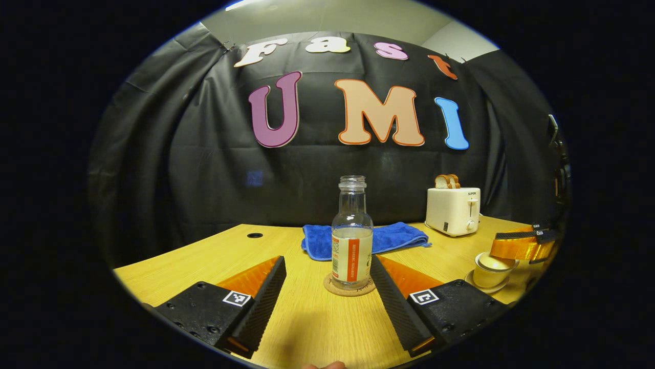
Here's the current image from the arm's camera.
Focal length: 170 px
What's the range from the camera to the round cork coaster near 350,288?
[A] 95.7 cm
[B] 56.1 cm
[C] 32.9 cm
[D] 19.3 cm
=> [D]
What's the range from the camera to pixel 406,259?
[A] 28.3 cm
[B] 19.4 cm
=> [A]
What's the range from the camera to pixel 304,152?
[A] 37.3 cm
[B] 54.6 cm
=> [B]
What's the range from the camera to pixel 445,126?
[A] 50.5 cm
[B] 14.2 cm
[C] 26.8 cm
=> [A]
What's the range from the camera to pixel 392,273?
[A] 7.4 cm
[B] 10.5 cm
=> [B]
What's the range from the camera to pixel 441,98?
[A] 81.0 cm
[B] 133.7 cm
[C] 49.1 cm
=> [C]
